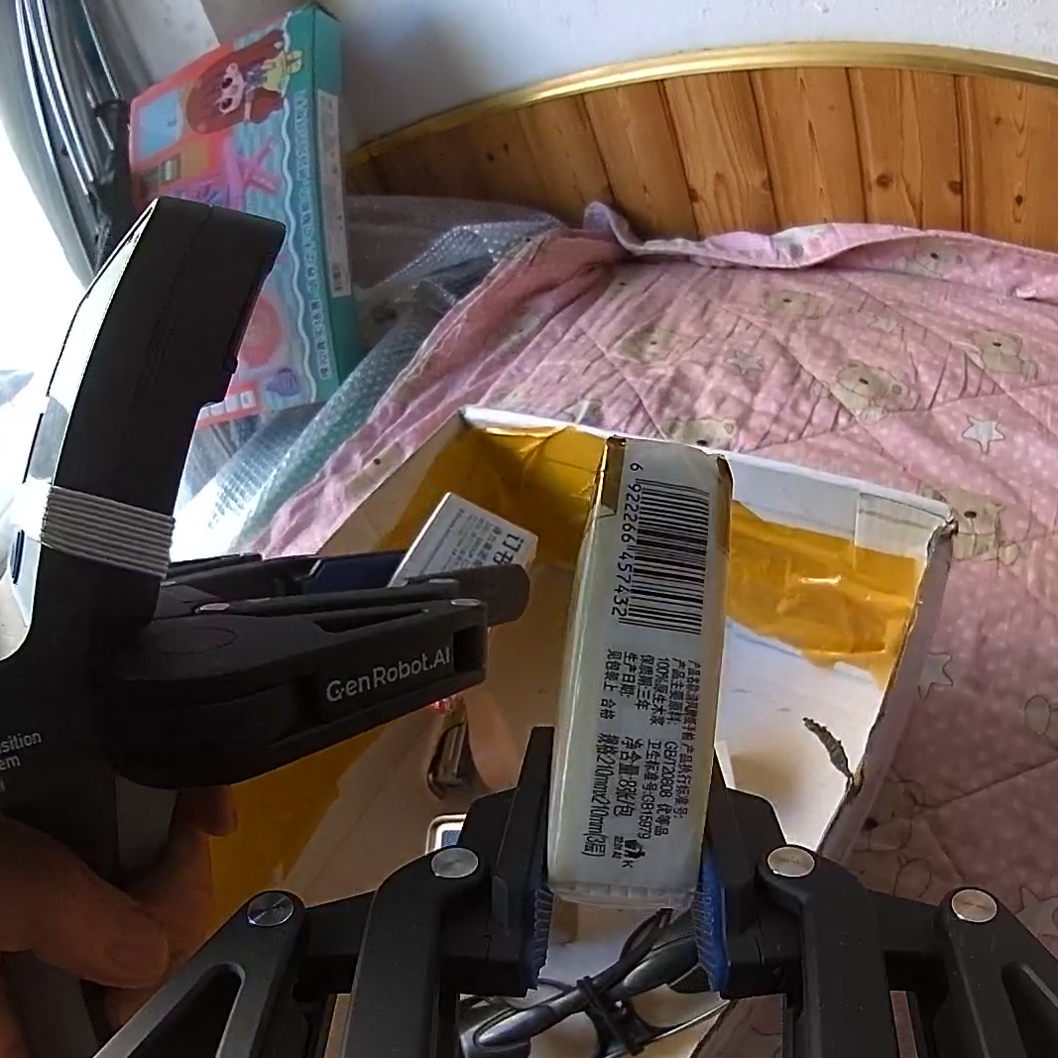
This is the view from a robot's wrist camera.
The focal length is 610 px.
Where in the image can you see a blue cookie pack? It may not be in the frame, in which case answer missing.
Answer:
missing
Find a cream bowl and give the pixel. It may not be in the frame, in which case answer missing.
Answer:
missing
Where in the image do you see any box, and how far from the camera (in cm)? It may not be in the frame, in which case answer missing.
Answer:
908,646, 15 cm
